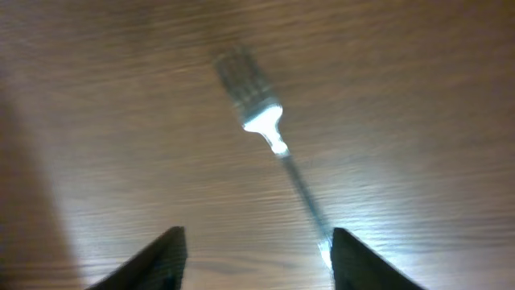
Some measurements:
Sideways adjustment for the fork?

Left 0.2 inches

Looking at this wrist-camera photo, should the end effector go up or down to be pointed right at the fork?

Up

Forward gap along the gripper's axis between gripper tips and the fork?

4.3 inches

